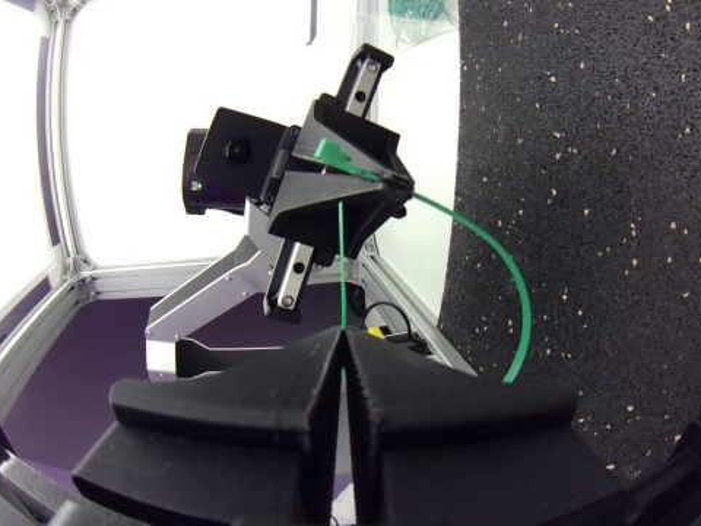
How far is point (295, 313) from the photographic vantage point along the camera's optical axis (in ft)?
0.607

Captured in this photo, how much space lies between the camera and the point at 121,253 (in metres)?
0.678

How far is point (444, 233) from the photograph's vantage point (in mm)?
461

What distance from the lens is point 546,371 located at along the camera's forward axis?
266mm

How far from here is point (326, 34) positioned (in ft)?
2.009

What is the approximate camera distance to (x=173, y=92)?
578 mm

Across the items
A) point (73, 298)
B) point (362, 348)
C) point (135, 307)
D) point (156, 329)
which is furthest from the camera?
point (135, 307)

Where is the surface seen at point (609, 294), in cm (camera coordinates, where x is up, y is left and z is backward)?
(-2.7, -19.7, -19.5)

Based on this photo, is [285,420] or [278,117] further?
[278,117]

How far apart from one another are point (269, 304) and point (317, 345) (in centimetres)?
10.9

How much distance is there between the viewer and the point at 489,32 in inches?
10.68

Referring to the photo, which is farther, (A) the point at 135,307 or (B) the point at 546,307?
(A) the point at 135,307

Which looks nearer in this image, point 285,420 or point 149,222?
point 285,420

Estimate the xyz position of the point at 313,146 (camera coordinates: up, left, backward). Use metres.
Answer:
(0.049, 0.016, -0.134)

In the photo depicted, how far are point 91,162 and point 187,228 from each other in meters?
0.302

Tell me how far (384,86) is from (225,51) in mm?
356

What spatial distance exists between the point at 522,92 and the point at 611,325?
0.222 metres

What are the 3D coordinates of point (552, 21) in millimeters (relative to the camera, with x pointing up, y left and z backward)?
(205, -176, -188)

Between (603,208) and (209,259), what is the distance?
0.758 metres

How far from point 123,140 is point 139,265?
29.9 cm

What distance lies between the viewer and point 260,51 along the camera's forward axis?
594 millimetres

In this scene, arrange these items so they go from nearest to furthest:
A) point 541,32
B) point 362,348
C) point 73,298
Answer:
point 362,348 → point 541,32 → point 73,298

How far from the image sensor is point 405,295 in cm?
58.9
